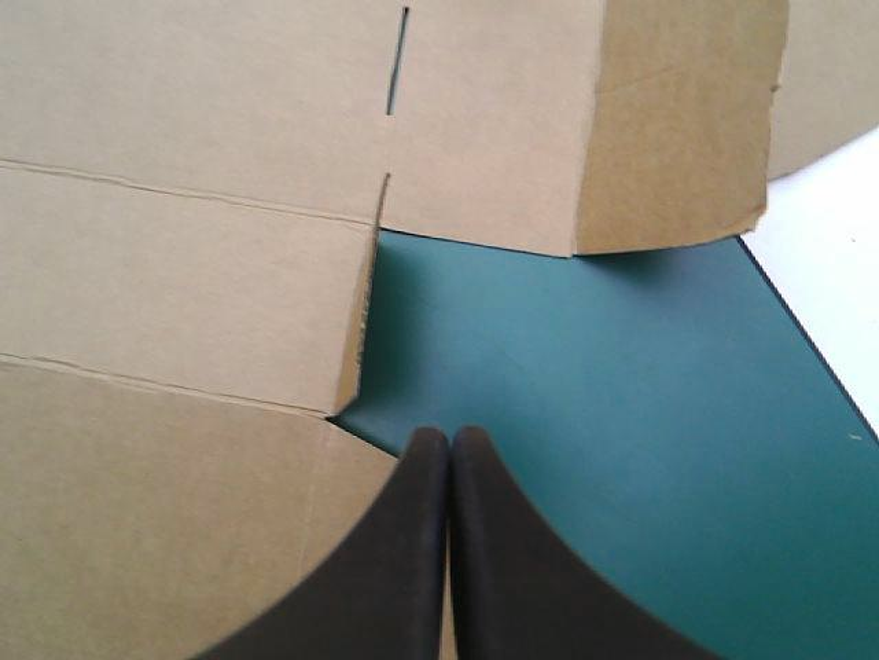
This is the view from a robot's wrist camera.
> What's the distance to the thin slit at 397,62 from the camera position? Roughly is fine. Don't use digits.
Thirty-seven centimetres
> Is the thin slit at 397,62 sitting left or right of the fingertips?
Left
